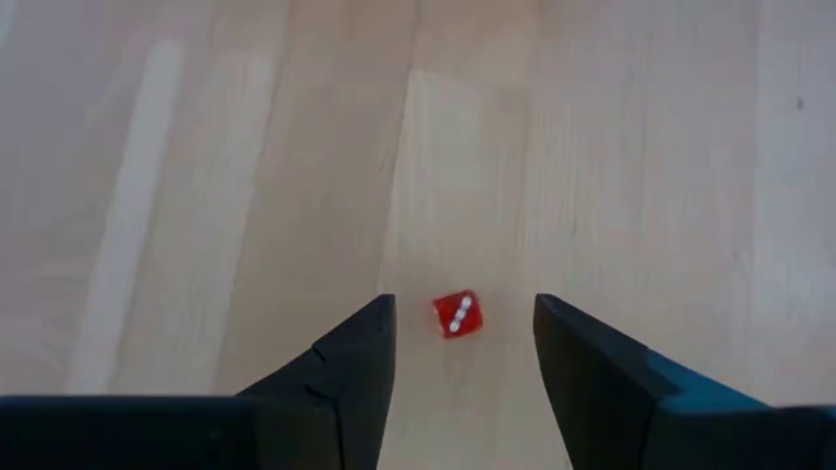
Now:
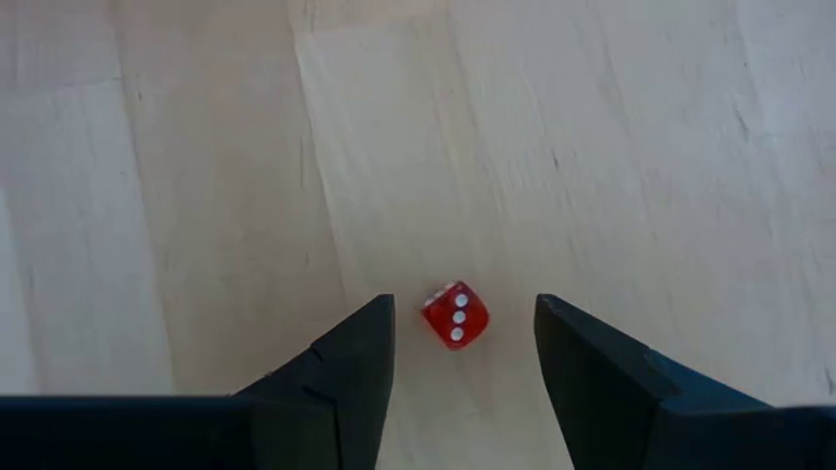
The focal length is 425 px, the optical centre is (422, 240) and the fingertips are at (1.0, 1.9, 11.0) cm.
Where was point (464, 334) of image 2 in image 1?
[459, 328]
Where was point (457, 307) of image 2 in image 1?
[460, 307]
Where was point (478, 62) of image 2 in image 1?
[543, 132]
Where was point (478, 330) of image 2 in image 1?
[472, 327]
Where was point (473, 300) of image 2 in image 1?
[474, 305]
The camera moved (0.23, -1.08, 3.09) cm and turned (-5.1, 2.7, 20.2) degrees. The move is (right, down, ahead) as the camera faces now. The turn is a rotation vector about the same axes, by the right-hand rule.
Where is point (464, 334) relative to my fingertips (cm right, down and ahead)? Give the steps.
Same point in image 1: (459, 328)
Lens distortion: small
Without the rotation = (459, 328) rotated by (5.1, -2.7, -20.2) degrees = (460, 275)
Parallax in y = 275 - 334 = -59 px
Pixels from centre = 275 - 240 = 35 px
Depth = (focal length * move down - pixels from centre * move ahead) / parallax = (425 * (-1.08) - 35 * 3.09) / (-59) = (-459 - 108.15) / (-59) = -567.15 / (-59) = 9.6 cm
Right of the camera = (x - centre x) * depth / focal length = (464 - 422) * 9.6 / 425 = 0.9 cm
Down from the camera = (y - centre y) * depth / focal length = (334 - 240) * 9.6 / 425 = 2.1 cm
From the fingertips = (right, down, depth) - fingertips = (0.9, 2.1, 9.6) - (1.0, 1.9, 11.0) = (-0.1, 0.2, -1.4) cm
Would the fingertips close on that exact spot? yes
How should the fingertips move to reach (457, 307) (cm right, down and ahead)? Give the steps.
Same point in image 1: (460, 307)
Lens distortion: small
Without the rotation = (460, 307) rotated by (5.1, -2.7, -20.2) degrees = (454, 256)
Parallax in y = 256 - 307 = -51 px
Pixels from centre = 256 - 240 = 16 px
Depth = (focal length * move down - pixels from centre * move ahead) / parallax = (425 * (-1.08) - 16 * 3.09) / (-51) = (-459 - 49.44) / (-51) = -508.44 / (-51) = 10.0 cm
Right of the camera = (x - centre x) * depth / focal length = (457 - 422) * 10.0 / 425 = 0.8 cm
Down from the camera = (y - centre y) * depth / focal length = (307 - 240) * 10.0 / 425 = 1.6 cm
From the fingertips = (right, down, depth) - fingertips = (0.8, 1.6, 10.0) - (1.0, 1.9, 11.0) = (-0.2, -0.3, -1.0) cm
Would the fingertips close on that exact spot? yes
